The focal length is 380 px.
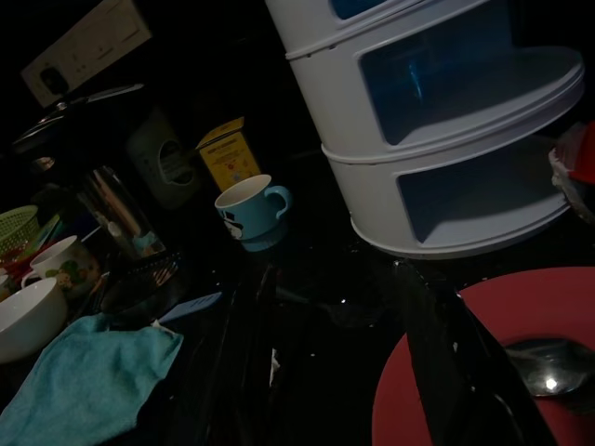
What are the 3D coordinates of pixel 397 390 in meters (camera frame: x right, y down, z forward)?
(0.062, 0.108, 0.242)

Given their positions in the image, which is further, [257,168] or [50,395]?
[257,168]

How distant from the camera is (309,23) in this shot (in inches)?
11.58

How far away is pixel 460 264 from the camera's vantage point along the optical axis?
13.44 inches

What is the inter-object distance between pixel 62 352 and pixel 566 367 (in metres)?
0.51

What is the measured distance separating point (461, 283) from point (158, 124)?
477 millimetres

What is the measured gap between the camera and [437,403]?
7.5cm

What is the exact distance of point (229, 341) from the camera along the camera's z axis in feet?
0.23

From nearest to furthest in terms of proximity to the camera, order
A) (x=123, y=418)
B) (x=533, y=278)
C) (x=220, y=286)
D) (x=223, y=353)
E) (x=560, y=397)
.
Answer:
(x=223, y=353) < (x=560, y=397) < (x=533, y=278) < (x=123, y=418) < (x=220, y=286)

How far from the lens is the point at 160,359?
399mm

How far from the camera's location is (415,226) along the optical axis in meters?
0.37

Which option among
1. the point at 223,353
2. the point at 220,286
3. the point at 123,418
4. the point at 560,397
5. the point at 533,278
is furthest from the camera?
the point at 220,286

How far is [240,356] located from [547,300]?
10.06 inches

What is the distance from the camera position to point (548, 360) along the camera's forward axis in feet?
0.70

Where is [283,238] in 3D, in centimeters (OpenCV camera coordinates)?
(-2.4, 2.3, 53.1)

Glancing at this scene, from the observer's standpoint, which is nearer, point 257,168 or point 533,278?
point 533,278

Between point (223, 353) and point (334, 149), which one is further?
point (334, 149)

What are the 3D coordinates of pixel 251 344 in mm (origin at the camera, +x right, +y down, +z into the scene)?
(-9, 23, 71)

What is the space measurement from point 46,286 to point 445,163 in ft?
2.21

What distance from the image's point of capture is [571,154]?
0.31 m

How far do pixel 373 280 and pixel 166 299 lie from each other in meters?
0.28

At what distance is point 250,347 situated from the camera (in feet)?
0.23

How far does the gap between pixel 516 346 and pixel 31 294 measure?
0.74 meters
